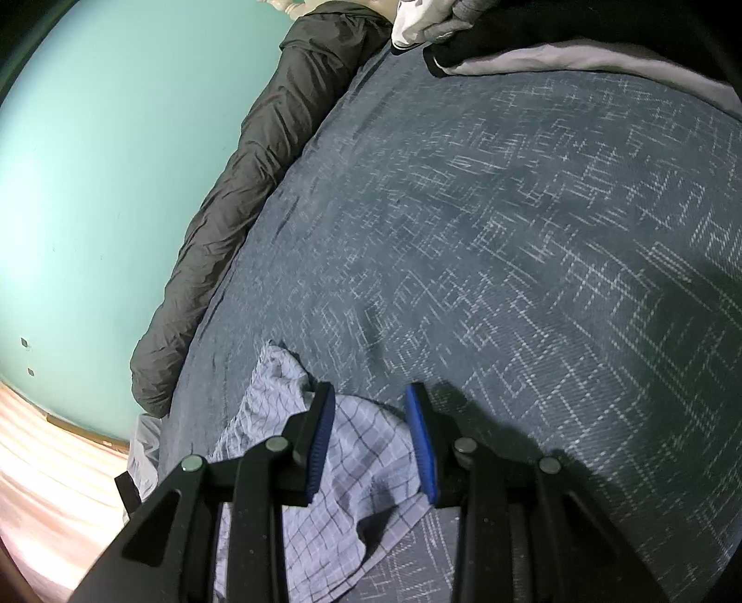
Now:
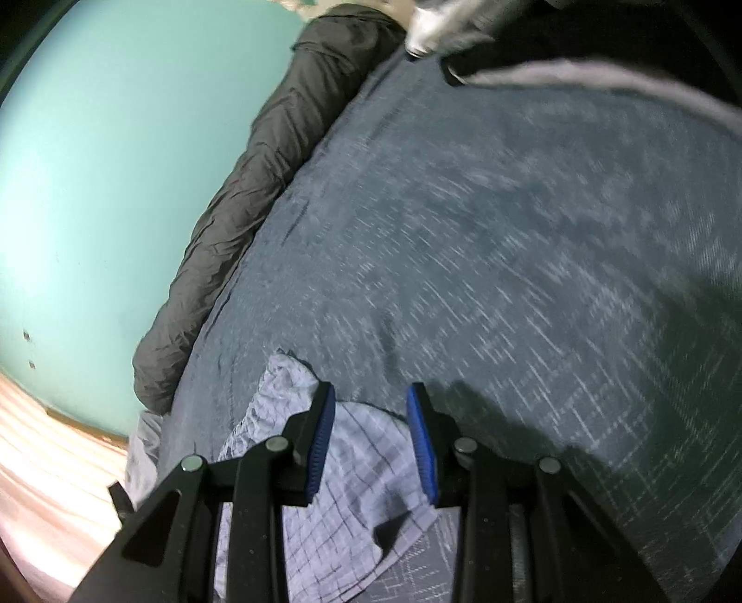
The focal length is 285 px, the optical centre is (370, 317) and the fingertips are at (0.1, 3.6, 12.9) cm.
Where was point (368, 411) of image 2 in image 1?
[357, 403]
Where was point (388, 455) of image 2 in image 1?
[376, 448]
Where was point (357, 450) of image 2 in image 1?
[344, 442]
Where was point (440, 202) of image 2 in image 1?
[423, 191]
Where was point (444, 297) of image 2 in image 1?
[427, 285]
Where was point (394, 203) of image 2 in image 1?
[379, 194]
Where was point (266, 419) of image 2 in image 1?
[259, 412]
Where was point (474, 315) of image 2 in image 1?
[456, 301]
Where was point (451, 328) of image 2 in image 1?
[433, 315]
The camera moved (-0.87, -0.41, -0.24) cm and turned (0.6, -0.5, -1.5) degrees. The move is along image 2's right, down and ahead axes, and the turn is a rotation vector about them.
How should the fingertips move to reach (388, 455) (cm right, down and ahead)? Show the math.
Match in image 1: (376, 448)
Lens distortion: too large to triangulate
Estimated depth: about 14.4 cm
Right of the camera: about 1.0 cm
Down from the camera: about 7.6 cm
Offset = (right, down, depth) - fingertips = (1.0, 7.6, 14.4) - (0.1, 3.6, 12.9) = (0.9, 4.0, 1.5) cm
Between the fingers? no
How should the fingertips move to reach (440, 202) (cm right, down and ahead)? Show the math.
Match in image 1: (423, 191)
Lens distortion: too large to triangulate
Estimated depth: about 19.0 cm
Right of the camera: about 5.1 cm
Down from the camera: about -8.3 cm
Offset = (right, down, depth) - fingertips = (5.1, -8.3, 19.0) - (0.1, 3.6, 12.9) = (5.0, -11.9, 6.1) cm
Between the fingers? no
